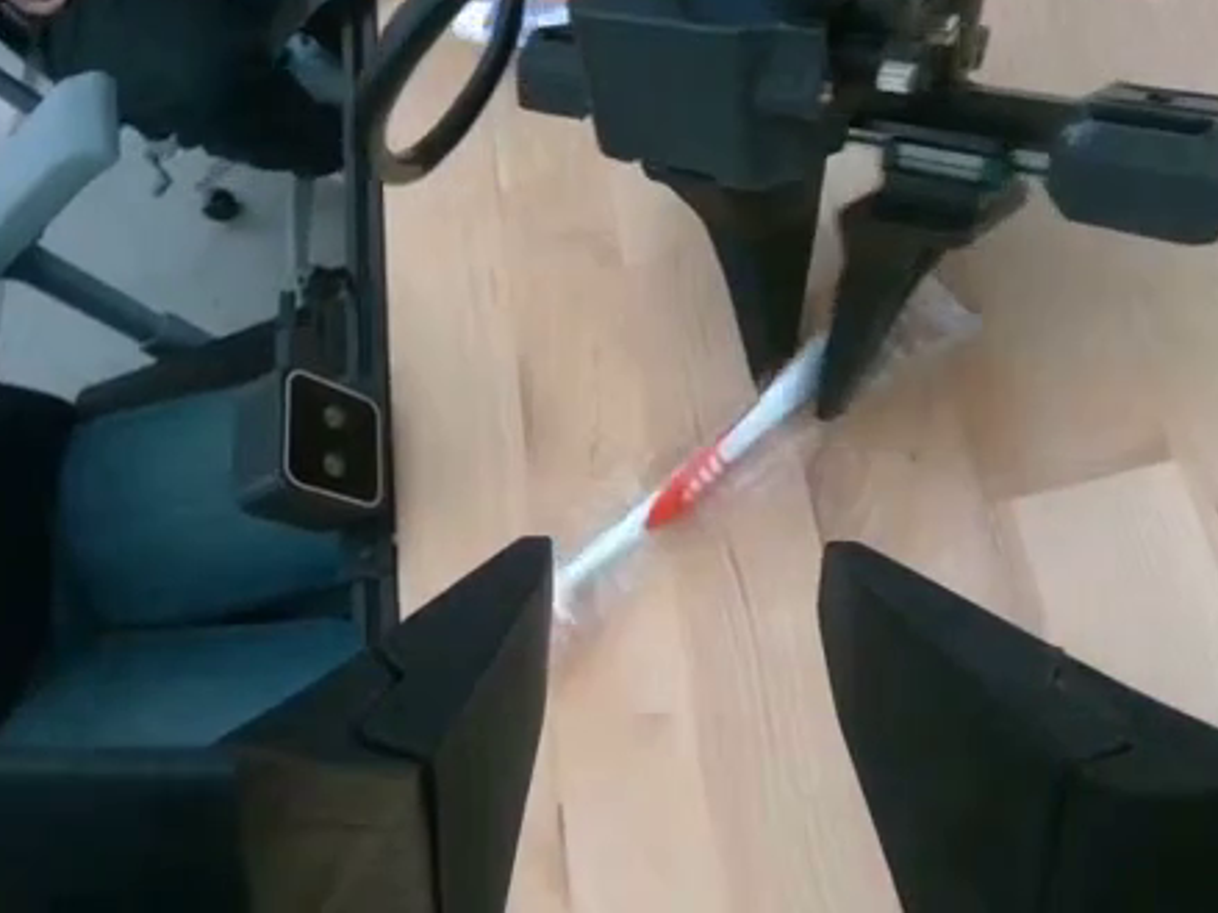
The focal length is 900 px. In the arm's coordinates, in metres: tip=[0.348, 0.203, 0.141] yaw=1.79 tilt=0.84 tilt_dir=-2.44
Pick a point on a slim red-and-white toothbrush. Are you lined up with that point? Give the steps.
Slim red-and-white toothbrush: at (708, 473)
Going straight down, the gripper lands at: (924, 669)
Gap right in the image ~ -0.057 m
Gap up in the image ~ 0.061 m
Image right, in the arm's axes = (cos(yaw), sin(yaw)) = (cos(1.79), sin(1.79)) = (-0.217, 0.976)
Image up, in the arm's axes = (-sin(yaw), cos(yaw)) = (-0.976, -0.217)
Move = gap right * image right + gap up * image up = -0.057 * (-0.217, 0.976) + 0.061 * (-0.976, -0.217) = (-0.047, -0.069) m
New position = tip + move = (0.348, 0.203) + (-0.047, -0.069) = (0.301, 0.134) m
Length of the move = sqrt((-0.047)**2 + (-0.069)**2) = 0.083 m
Lined up (within 0.02 m)? 0.083 >= 0.02, so no
